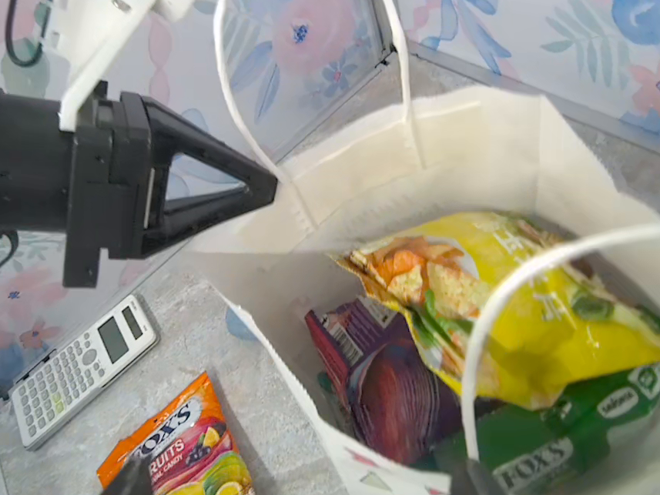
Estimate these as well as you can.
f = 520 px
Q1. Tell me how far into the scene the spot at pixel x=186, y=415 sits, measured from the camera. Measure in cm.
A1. approx. 51.1 centimeters

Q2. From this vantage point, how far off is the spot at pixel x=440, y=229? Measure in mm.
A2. approx. 302 millimeters

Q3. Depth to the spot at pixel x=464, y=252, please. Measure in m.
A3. approx. 0.280 meters

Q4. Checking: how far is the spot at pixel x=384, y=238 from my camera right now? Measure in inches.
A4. approx. 12.8 inches

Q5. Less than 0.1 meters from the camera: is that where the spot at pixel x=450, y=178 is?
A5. no

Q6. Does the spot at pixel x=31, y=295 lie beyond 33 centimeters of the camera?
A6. yes

